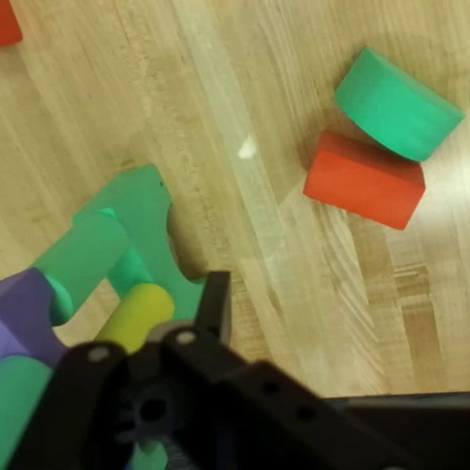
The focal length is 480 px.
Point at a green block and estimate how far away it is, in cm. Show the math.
Position in the image: (408, 118)
Endpoints: (346, 76), (441, 141)
Span in the image = sqrt((441 - 346)^2 + (141 - 76)^2) = 115 px
True span: about 7.4 cm
Depth = focal length * true span / span in the image = 480 * 7.4 / 115 = 30.9 cm
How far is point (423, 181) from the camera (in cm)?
32.7
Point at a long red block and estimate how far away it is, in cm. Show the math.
Position in the image: (365, 180)
Endpoints: (314, 161), (420, 200)
Span in the image = sqrt((420 - 314)^2 + (200 - 161)^2) = 113 px
True span: about 7.6 cm
Depth = focal length * true span / span in the image = 480 * 7.6 / 113 = 32.3 cm
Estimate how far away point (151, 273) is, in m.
0.356
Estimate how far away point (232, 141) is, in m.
0.370
